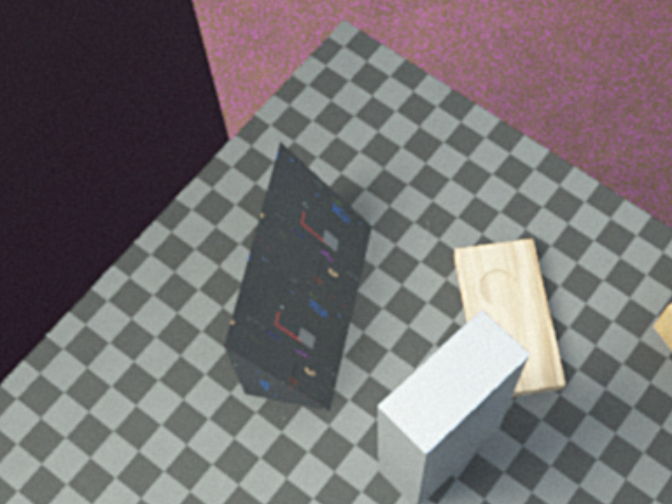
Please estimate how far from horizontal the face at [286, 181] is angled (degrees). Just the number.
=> 59
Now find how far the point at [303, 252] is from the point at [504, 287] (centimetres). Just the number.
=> 16.1
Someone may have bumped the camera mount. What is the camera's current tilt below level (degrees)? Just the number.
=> 65
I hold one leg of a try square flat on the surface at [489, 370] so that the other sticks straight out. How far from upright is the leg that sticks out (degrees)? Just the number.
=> 0
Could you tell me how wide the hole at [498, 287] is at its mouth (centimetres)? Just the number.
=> 3.1
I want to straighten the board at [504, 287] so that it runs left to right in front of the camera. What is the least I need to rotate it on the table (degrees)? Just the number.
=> 82
